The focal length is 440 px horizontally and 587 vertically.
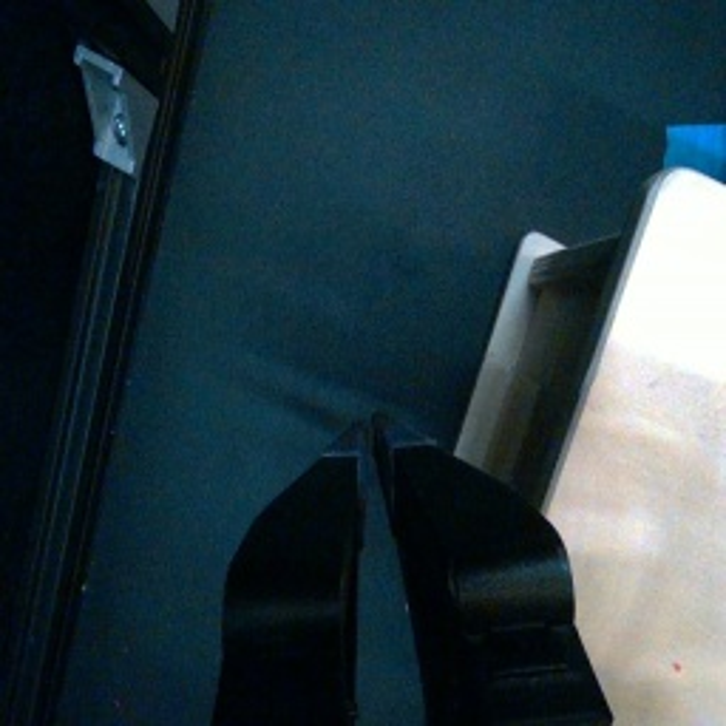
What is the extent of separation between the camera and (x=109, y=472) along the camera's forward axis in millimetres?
266

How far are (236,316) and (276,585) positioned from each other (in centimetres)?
19.8

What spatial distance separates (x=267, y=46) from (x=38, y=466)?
216 millimetres

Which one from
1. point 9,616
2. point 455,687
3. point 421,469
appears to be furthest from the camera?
point 9,616

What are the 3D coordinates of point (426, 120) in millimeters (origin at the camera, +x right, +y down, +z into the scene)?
(33, -101, 239)

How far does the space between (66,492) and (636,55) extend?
36.0 centimetres

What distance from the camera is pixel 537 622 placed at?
0.07 m

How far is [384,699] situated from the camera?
0.28 meters

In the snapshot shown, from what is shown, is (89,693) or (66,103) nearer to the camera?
(66,103)

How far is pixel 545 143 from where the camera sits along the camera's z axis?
0.24m

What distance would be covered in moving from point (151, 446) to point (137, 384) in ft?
0.10

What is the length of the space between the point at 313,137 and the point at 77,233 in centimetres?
13.1

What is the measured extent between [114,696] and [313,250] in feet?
0.81

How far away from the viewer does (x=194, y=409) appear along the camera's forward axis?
0.26 m

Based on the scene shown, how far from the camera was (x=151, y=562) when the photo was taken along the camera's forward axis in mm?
270

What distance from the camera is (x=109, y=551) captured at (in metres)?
0.27

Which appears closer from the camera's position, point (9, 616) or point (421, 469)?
point (421, 469)

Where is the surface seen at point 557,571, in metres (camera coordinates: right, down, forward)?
(0.031, 0.025, 0.072)

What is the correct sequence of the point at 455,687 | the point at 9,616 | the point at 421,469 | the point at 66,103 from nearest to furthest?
the point at 455,687 < the point at 421,469 < the point at 66,103 < the point at 9,616

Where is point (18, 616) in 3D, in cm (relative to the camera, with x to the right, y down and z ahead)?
(-20.3, 10.8, 25.5)

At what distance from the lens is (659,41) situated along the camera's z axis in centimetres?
23.0

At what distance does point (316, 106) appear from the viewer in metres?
0.24
